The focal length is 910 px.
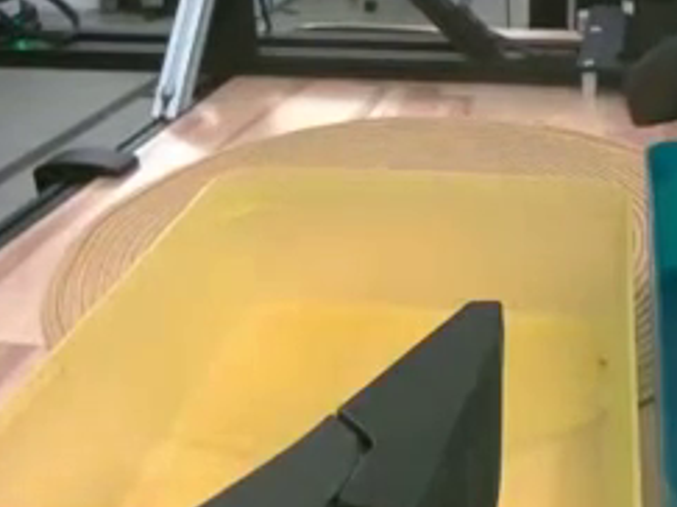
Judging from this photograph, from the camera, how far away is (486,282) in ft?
1.39

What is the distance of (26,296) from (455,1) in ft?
1.34

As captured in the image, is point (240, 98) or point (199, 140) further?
point (240, 98)

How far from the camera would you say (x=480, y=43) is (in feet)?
2.43

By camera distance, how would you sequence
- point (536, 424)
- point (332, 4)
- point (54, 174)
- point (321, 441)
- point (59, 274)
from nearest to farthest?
point (321, 441)
point (536, 424)
point (59, 274)
point (54, 174)
point (332, 4)

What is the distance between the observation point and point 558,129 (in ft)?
2.08

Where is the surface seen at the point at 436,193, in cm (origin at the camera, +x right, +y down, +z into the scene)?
(4.5, -2.7, 40.8)

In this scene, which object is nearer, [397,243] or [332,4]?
[397,243]

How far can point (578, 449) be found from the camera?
34.7 cm

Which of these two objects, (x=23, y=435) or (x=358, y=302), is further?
(x=358, y=302)

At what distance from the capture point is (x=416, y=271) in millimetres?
431

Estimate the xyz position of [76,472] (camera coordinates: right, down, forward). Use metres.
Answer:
(-0.082, 0.070, 0.322)

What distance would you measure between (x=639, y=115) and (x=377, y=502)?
339 mm

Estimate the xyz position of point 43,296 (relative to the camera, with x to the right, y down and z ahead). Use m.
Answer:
(-0.143, 0.020, 0.494)

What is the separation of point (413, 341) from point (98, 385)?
0.14 m

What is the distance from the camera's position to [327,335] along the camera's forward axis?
43.4 cm

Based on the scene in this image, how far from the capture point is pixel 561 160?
0.59m

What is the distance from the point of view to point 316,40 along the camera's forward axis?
2.704ft

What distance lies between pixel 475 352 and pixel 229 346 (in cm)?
34.7

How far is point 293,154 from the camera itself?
636 millimetres

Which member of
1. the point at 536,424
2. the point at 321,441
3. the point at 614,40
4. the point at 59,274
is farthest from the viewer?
the point at 614,40

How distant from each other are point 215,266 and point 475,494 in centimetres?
34.6

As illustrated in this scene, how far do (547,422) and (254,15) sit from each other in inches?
20.79
